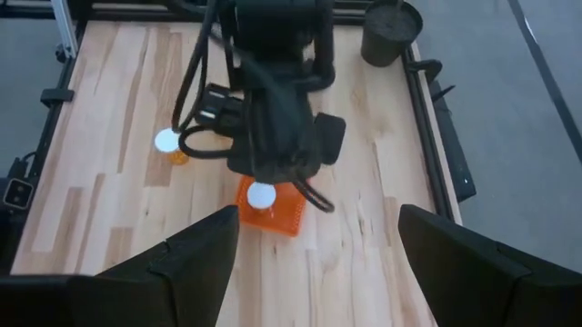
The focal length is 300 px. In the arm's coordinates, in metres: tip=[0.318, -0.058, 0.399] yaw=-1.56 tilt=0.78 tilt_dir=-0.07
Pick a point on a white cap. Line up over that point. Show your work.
White cap: at (261, 194)
Where the gripper would land: (278, 276)
Offset right in the image ≈ -0.032 m
Offset up in the image ≈ 0.119 m
Image right, in the arm's axes = (cos(yaw), sin(yaw)) = (cos(-1.56), sin(-1.56)) = (0.011, -1.000)
Image up, in the arm's axes = (-sin(yaw), cos(yaw)) = (1.000, 0.011)
Move = offset right × image right + offset up × image up = -0.032 × (0.011, -1.000) + 0.119 × (1.000, 0.011) = (0.119, 0.033) m
Goal = tip + move = (0.318, -0.058) + (0.119, 0.033) = (0.437, -0.025) m
Length of the move = √(0.119² + 0.033²) = 0.123 m
Lined up to begin with (within 0.02 m)? 0.123 ≥ 0.02, so no
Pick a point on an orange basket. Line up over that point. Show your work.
Orange basket: at (277, 219)
Where the gripper would land: (278, 276)
Offset right in the image ≈ -0.003 m
Offset up in the image ≈ 0.096 m
Image right, in the arm's axes = (cos(yaw), sin(yaw)) = (cos(-1.56), sin(-1.56)) = (0.011, -1.000)
Image up, in the arm's axes = (-sin(yaw), cos(yaw)) = (1.000, 0.011)
Move = offset right × image right + offset up × image up = -0.003 × (0.011, -1.000) + 0.096 × (1.000, 0.011) = (0.096, 0.004) m
Goal = tip + move = (0.318, -0.058) + (0.096, 0.004) = (0.414, -0.054) m
Length of the move = √(0.096² + 0.004²) = 0.096 m
Lined up to begin with (within 0.02 m)? 0.096 ≥ 0.02, so no
